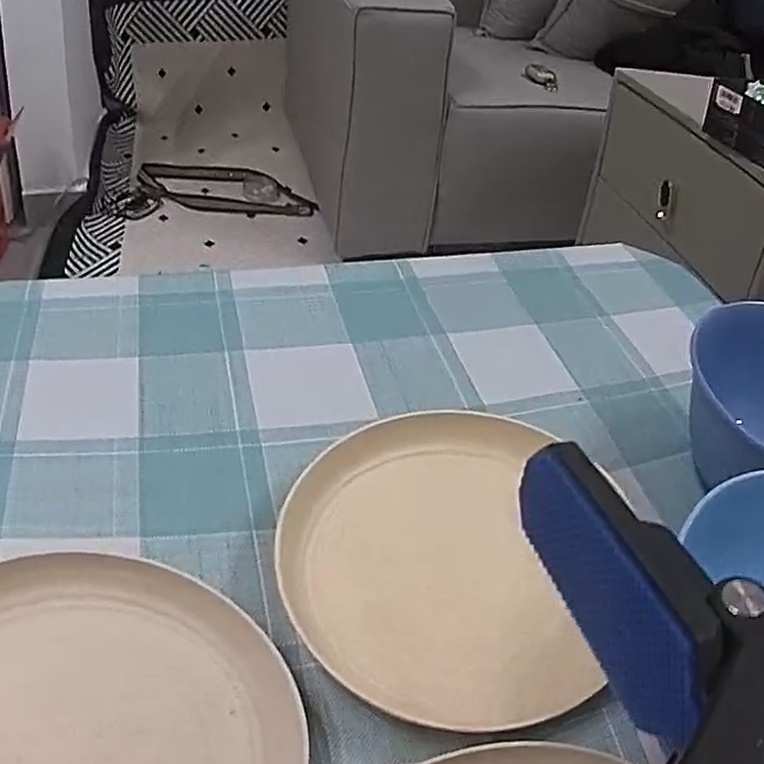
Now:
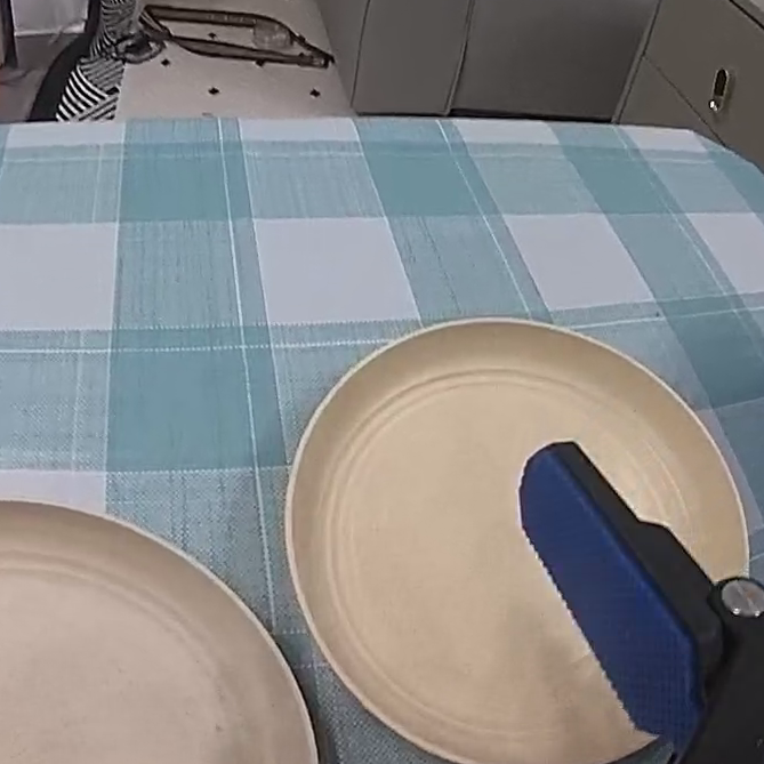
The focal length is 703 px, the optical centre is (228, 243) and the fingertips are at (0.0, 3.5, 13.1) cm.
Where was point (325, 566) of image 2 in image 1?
[308, 595]
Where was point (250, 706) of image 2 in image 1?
[257, 690]
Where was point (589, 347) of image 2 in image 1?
[519, 429]
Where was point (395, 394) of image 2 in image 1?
[358, 471]
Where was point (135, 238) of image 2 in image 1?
[153, 367]
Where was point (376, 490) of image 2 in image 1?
[346, 540]
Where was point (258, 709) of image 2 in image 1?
[262, 691]
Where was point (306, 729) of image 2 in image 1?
[299, 710]
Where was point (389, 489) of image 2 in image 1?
[357, 541]
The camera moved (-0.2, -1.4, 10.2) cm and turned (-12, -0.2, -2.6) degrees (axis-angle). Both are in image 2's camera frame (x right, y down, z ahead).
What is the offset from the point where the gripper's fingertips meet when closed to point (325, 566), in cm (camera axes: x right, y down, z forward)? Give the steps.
Match in image 1: (308, 595)
Lens distortion: too large to triangulate
Depth ~ 23.8 cm
Right of the camera ~ 3.6 cm
Down from the camera ~ 11.9 cm
Offset = (right, down, depth) - fingertips = (3.6, 11.9, 23.8) - (0.0, 3.5, 13.1) = (3.6, 8.4, 10.7) cm
If I closed now, would that point be between the fingertips? no
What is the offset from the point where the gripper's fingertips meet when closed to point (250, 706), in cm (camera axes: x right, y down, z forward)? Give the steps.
Match in image 1: (257, 690)
Lens distortion: significant, but it mostly cancels in the depth
Corrected for the turn = (257, 690) rotated by (12, 0.2, 2.6) degrees = (241, 506)
Shift in y = 506 - 706 = -200 px
Pixels from centre = 506 - 243 = 263 px
Depth = (focal length * move down - pixels from centre * move ahead) / shift = (703 * (-1.4) - 263 * 10.2) / (-200) = (-984.2 - 2682.6) / (-200) = -3666.8 / (-200) = 18.3 cm
Right of the camera ~ 0.7 cm
Down from the camera ~ 14.3 cm
Offset = (right, down, depth) - fingertips = (0.7, 14.3, 18.3) - (0.0, 3.5, 13.1) = (0.7, 10.8, 5.2) cm
If I closed now, would that point be between the fingertips? no
